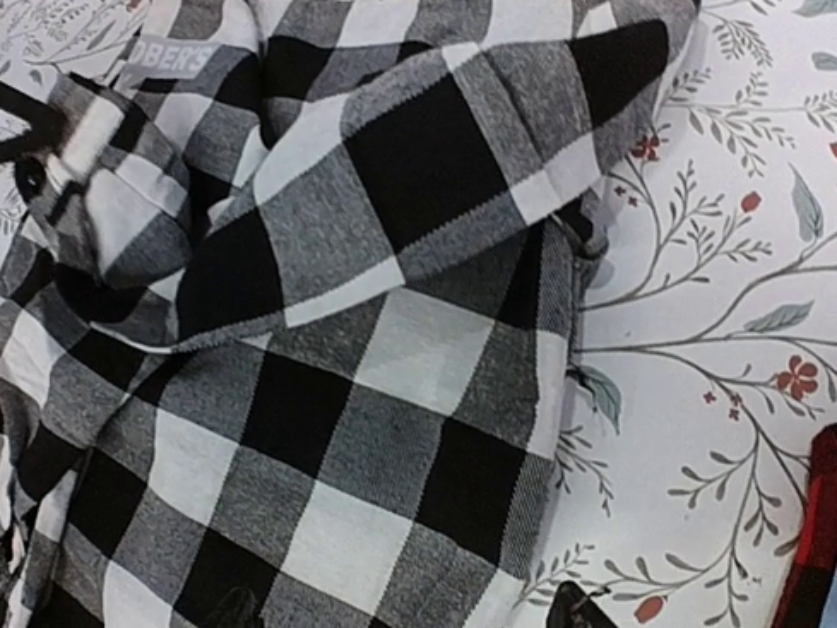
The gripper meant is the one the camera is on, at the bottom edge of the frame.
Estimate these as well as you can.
### lateral delta fingertips to the cloth @ <264, 365>
In m, please. Answer in JSON. Use signs: + is right.
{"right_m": -0.052}

### Along the line the hand is pointing, how far ahead of the fingertips does the cloth @ <264, 365> lie? In m, please. Answer in JSON.
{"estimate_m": 0.133}

